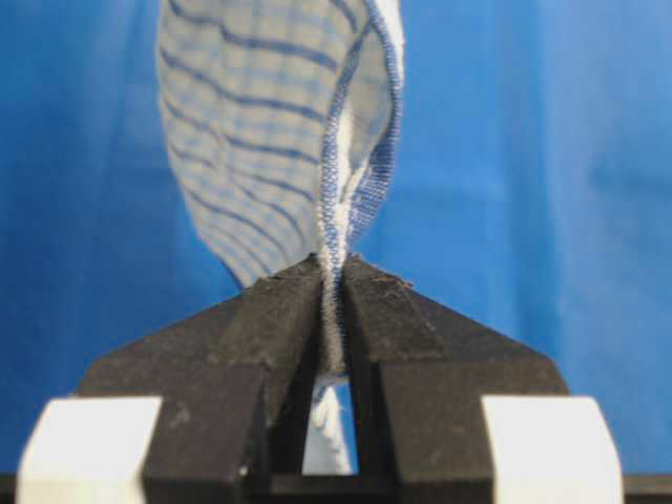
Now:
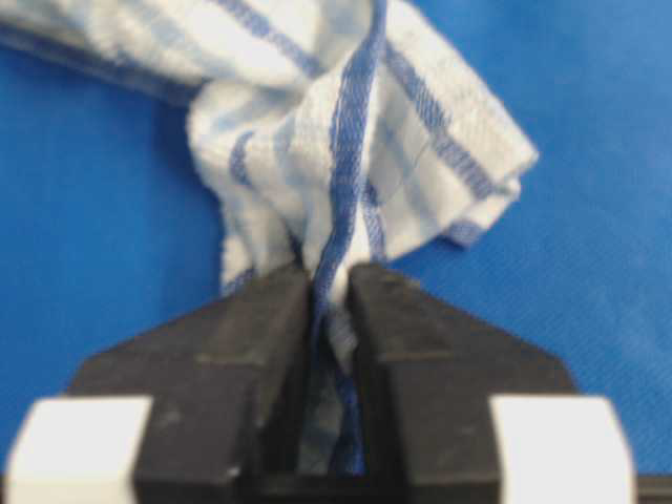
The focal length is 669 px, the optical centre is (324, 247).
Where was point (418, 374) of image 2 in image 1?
on the gripper
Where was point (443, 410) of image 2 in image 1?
on the gripper
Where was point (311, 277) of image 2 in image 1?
moved
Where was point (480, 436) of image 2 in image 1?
on the gripper
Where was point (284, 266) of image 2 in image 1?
moved
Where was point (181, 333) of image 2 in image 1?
on the gripper
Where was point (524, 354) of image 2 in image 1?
on the gripper
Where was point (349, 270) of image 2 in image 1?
moved
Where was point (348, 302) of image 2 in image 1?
moved
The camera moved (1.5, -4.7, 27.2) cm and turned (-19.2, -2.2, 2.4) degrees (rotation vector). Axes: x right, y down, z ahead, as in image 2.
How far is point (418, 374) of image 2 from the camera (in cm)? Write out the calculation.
Match in image 1: it moves with the camera, so can't triangulate
Estimated depth ≈ 7.4 cm
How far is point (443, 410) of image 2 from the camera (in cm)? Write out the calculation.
Match in image 1: it moves with the camera, so can't triangulate
Estimated depth ≈ 6.8 cm
